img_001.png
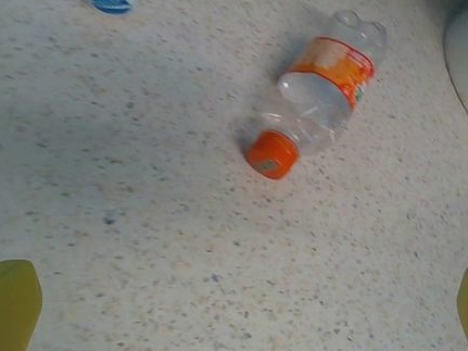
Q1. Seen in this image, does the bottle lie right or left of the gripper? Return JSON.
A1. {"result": "right"}

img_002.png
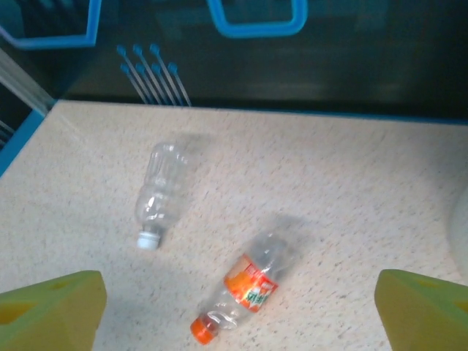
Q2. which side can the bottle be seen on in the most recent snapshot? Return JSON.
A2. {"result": "left"}

